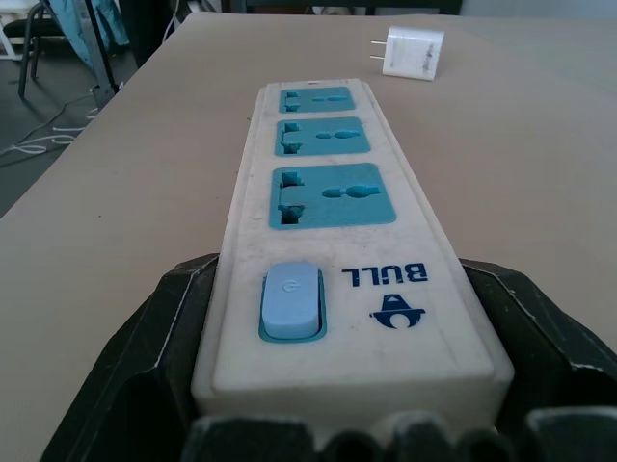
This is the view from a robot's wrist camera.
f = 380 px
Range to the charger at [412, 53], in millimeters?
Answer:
about 310 millimeters
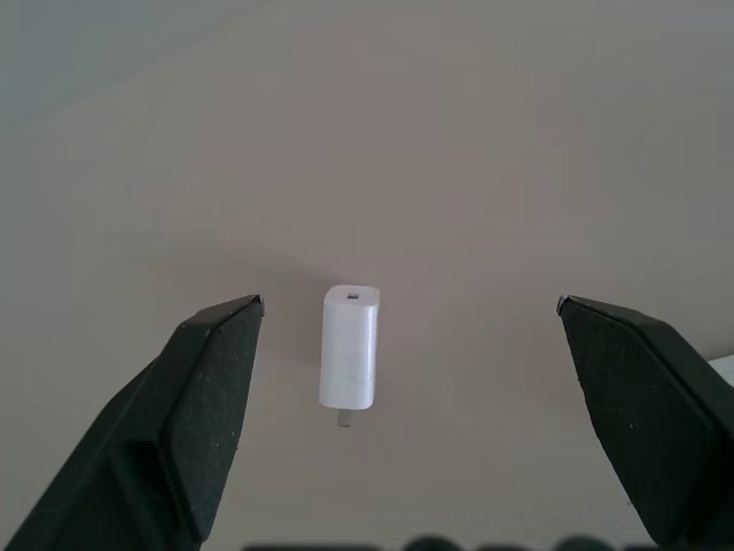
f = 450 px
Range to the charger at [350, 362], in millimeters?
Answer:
about 182 millimeters
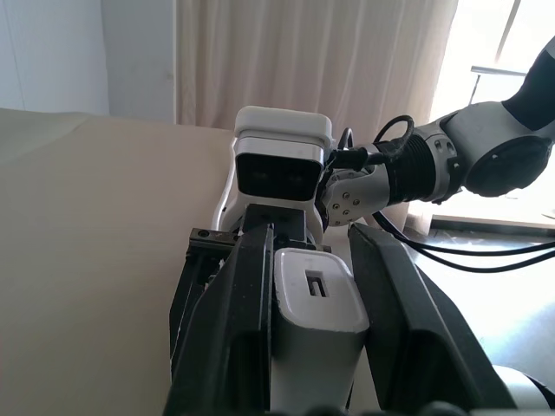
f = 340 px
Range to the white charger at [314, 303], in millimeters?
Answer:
about 77 millimeters
